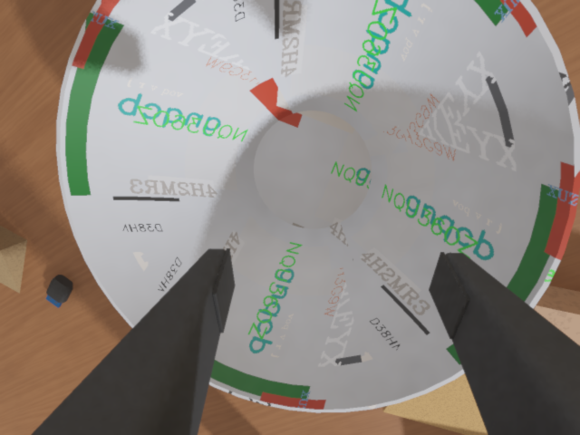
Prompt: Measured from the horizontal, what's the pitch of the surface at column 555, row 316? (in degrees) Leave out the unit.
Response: 0

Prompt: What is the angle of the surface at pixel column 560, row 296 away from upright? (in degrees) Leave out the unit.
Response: 0

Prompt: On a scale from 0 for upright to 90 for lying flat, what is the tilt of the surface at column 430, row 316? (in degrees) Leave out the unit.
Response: 32

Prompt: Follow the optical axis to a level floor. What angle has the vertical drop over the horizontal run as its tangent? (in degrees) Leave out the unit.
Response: 68

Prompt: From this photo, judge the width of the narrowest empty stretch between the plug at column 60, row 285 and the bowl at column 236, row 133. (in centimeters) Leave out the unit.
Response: 15.8

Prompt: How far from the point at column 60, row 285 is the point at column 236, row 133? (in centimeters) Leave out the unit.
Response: 21.7

